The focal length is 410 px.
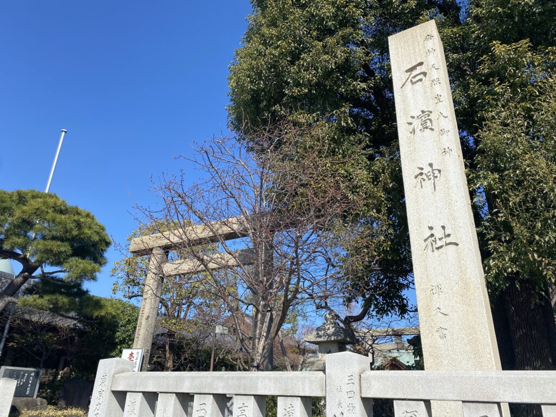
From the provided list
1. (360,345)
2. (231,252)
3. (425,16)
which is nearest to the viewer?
(231,252)

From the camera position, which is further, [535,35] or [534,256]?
[535,35]

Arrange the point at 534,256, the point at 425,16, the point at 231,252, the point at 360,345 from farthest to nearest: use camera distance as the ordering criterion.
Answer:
the point at 360,345, the point at 425,16, the point at 231,252, the point at 534,256

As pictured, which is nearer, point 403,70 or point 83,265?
point 403,70

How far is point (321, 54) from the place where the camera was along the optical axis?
7.49 meters

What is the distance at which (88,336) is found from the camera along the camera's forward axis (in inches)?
467

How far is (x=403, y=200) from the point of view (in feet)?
22.8

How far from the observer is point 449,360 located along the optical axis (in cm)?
459

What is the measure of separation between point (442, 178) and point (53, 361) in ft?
44.5

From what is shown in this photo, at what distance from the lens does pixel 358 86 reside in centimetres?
754

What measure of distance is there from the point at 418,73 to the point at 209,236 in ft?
13.4

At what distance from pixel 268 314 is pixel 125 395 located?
106 inches

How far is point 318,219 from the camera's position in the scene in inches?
220

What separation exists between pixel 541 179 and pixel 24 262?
10200 millimetres

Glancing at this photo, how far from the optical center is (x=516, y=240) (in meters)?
5.20

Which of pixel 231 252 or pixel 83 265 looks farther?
pixel 83 265

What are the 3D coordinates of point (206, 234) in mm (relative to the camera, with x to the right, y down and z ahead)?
(-1156, 426, 6562)

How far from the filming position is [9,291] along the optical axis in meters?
9.36

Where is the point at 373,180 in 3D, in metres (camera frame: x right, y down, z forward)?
(1.70, -0.50, 7.23)

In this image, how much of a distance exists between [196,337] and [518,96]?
7.92 metres

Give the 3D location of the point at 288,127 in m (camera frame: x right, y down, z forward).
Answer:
(0.18, -1.43, 7.12)

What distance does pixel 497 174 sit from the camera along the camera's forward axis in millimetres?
5707

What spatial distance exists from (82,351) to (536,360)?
1128 cm
